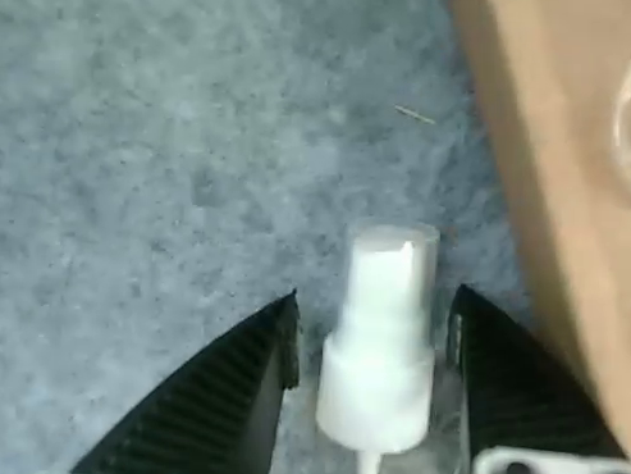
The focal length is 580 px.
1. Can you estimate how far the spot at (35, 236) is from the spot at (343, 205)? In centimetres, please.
6.5 cm
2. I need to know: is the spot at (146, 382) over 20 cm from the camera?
no
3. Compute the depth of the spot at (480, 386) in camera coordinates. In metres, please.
0.093 m
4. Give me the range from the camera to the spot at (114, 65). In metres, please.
0.111 m
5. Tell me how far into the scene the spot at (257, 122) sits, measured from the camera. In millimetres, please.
112 mm
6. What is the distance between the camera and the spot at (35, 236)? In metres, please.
0.124 m
